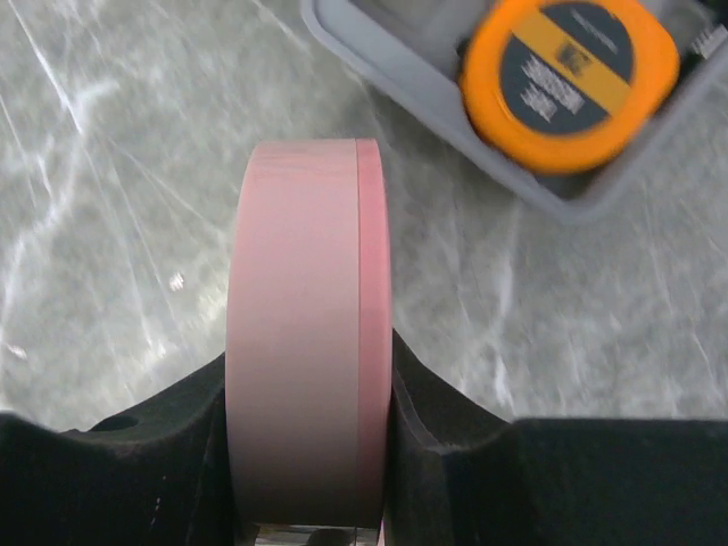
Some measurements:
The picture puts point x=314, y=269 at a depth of 8.5 centimetres.
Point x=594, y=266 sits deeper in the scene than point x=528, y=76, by 4.0 centimetres.
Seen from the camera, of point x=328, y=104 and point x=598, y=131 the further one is point x=328, y=104.
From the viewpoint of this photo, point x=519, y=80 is 15.4 centimetres away.
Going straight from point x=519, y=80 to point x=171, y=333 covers 16.0 centimetres.
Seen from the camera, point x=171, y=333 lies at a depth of 20.0 centimetres.
